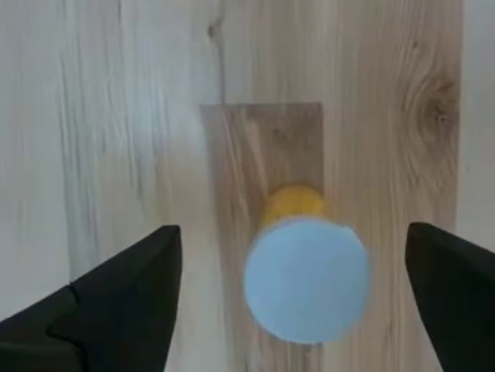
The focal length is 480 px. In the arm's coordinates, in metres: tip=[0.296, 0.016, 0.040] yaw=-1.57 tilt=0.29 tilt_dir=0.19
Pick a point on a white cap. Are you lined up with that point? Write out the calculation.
White cap: at (307, 280)
Where the gripper would land: (294, 246)
Offset right in the image: about 0.002 m
Offset up in the image: about -0.004 m
Image right, in the arm's axes = (cos(yaw), sin(yaw)) = (cos(-1.57), sin(-1.57)) = (0.001, -1.000)
Image up, in the arm's axes = (-sin(yaw), cos(yaw)) = (1.000, 0.001)
Move = offset right * image right + offset up * image up = 0.002 * (0.001, -1.000) + (-0.004) * (1.000, 0.001) = (-0.004, -0.002) m
New position = tip + move = (0.296, 0.016) + (-0.004, -0.002) = (0.292, 0.014) m
Length of the move = sqrt((-0.004)^2 + (-0.002)^2) = 0.004 m
Lined up (within 0.02 m)? 0.004 < 0.02, so yes
